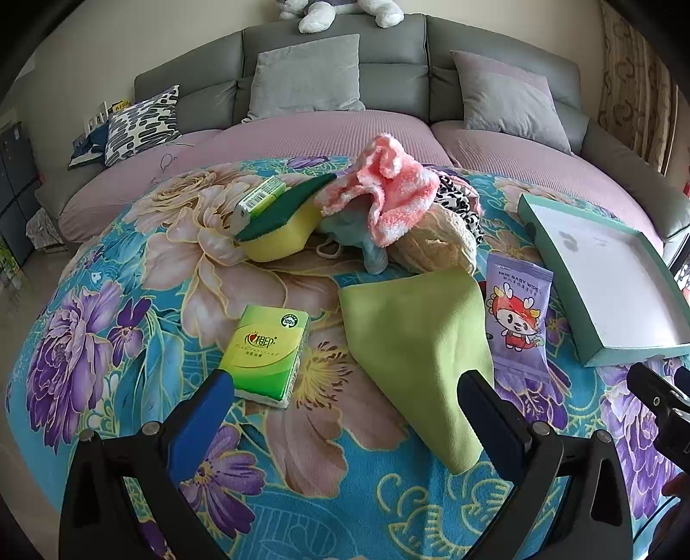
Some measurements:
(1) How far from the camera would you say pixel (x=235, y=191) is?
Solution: That's 33.0 cm.
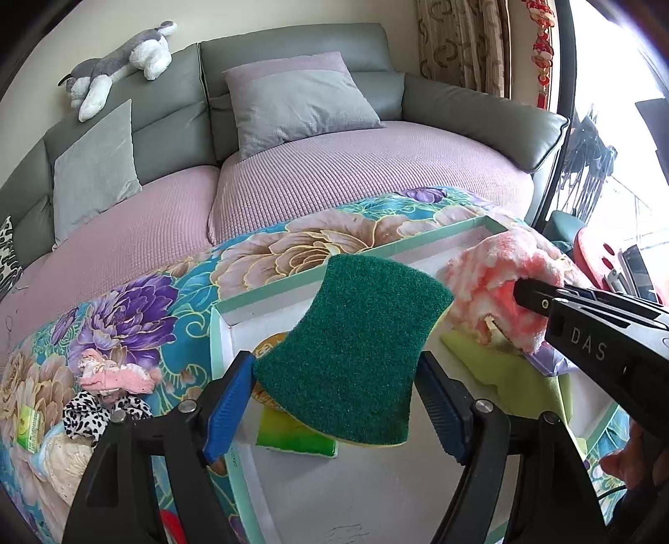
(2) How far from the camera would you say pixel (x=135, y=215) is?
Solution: That's 43.1 cm.
